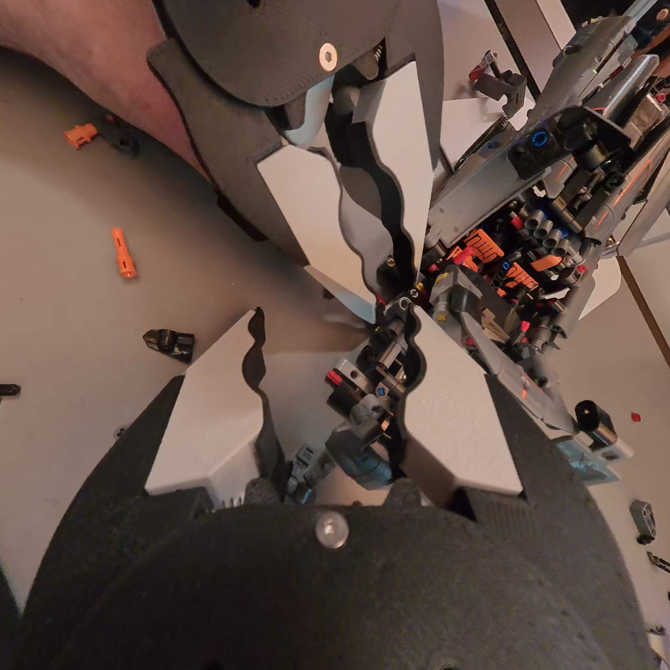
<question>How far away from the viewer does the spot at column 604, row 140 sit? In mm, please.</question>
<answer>Approximately 101 millimeters.</answer>
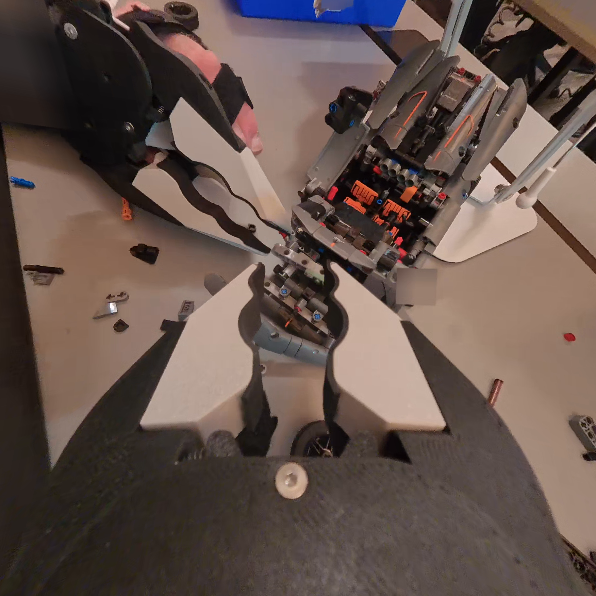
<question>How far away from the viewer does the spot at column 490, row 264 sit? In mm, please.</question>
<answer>Approximately 283 millimeters.</answer>
